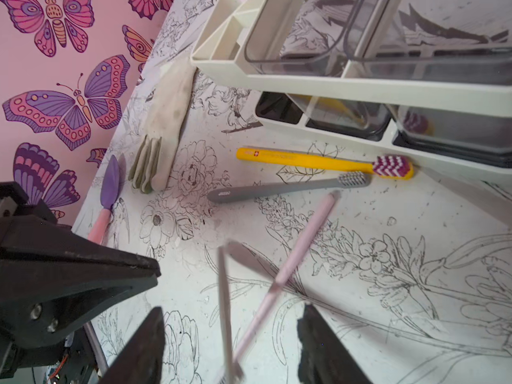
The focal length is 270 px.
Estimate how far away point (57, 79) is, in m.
0.629
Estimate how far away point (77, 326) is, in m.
0.163
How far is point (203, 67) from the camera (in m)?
0.233
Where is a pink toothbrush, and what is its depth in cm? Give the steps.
Pixel: (319, 218)
Opposite edges: (234, 370), (329, 193)
Apparent size = sqrt((329 - 234)^2 + (370 - 193)^2) = 201 px
Physical size ≈ 16.8 cm
Distance = focal length * physical size / apparent size = 270 * 16.8 / 201 = 22.6 cm
